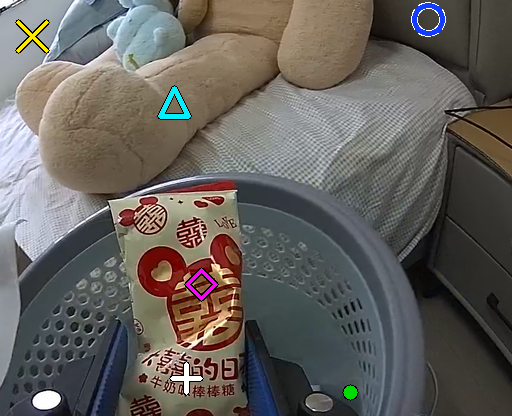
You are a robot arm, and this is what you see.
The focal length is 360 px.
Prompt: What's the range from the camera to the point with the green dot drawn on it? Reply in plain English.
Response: About 21.1 centimetres.

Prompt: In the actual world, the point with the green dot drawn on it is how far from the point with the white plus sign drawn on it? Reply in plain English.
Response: Around 16.1 centimetres.

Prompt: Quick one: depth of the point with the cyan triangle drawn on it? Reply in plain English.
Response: 49.7 centimetres.

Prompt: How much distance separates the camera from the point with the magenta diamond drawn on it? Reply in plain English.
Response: 10.9 centimetres from the camera.

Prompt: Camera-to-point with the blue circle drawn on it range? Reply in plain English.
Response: Its depth is about 58.9 centimetres.

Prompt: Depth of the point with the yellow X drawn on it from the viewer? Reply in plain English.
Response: Estimated at 133.7 centimetres.

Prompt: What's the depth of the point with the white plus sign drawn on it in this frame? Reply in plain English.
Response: I'd estimate 9.2 centimetres.

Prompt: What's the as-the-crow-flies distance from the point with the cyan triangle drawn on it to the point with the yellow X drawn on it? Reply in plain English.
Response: Estimated: 140.2 centimetres.

